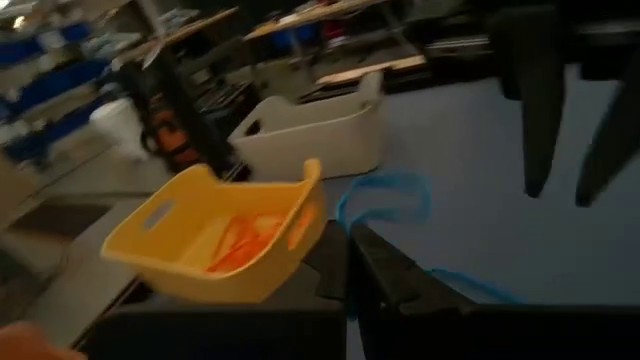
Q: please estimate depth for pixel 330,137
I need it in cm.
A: 37.3
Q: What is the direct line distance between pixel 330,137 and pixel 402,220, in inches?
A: 5.0
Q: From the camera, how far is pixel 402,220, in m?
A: 0.317
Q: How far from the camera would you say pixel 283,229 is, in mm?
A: 238
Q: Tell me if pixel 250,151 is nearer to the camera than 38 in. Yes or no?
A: yes
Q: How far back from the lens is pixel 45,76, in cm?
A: 393.8
